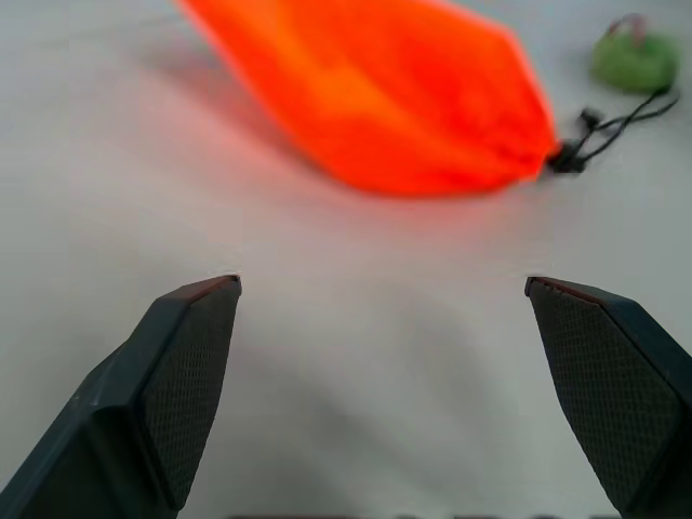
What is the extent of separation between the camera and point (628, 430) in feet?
0.216

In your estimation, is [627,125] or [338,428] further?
[627,125]

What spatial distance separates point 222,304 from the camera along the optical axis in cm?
9.0

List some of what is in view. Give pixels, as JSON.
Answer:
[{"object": "pouch", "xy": [389, 97]}]

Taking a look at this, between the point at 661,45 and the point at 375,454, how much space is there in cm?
31.6

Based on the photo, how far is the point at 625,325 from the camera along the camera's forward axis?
0.069 metres

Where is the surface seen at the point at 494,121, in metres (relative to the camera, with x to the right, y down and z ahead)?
(0.067, -0.063, 0.190)

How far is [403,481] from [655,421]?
6.4cm

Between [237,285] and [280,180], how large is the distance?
0.094m

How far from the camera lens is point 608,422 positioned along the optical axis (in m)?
0.071

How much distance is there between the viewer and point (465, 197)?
0.642 feet

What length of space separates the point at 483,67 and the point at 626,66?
14.1 cm

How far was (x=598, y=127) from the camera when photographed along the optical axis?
237 millimetres

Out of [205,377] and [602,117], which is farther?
[602,117]

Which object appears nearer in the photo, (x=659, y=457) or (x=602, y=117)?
(x=659, y=457)

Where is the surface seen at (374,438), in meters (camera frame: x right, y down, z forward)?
(0.008, 0.047, 0.113)

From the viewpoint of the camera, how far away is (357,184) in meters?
0.192

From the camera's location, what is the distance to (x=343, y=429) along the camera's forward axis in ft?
0.368
